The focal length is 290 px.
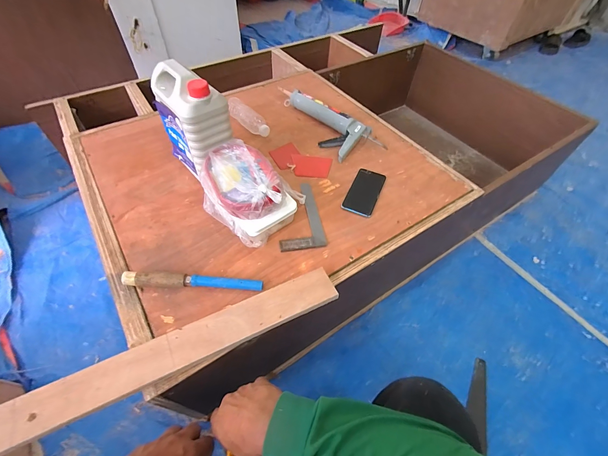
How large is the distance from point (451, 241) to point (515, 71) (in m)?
1.62

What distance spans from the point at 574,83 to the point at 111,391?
2.65m

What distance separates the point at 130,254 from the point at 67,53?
4.039 ft

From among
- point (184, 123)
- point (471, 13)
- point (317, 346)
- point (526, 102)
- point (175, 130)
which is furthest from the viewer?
point (471, 13)

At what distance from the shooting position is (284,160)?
31.02 inches

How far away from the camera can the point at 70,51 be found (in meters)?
1.27

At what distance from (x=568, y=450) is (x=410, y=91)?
4.893 feet

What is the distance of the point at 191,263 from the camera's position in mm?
585

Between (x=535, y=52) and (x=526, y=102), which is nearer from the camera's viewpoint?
(x=526, y=102)

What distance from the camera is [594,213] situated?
1189mm

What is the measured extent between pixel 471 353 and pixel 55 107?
1.45 m

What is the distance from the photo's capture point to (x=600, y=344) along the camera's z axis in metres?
0.86

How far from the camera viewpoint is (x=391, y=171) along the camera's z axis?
79.1 centimetres

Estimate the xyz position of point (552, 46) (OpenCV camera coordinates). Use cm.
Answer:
(171.3, -124.5, 206.6)

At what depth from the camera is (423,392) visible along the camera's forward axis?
14.15 inches

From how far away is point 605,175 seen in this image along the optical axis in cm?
131.7

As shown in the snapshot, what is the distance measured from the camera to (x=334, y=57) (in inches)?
56.02

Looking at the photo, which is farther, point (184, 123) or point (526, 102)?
point (526, 102)

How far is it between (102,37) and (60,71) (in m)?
0.23

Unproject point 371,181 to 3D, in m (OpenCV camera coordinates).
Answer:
(0.175, -0.118, 0.756)

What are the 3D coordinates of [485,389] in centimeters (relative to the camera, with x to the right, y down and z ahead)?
(49.1, 43.9, 77.2)

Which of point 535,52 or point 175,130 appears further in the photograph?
point 535,52

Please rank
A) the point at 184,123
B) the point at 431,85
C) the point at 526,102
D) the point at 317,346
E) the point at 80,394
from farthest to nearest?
the point at 431,85 → the point at 526,102 → the point at 317,346 → the point at 184,123 → the point at 80,394
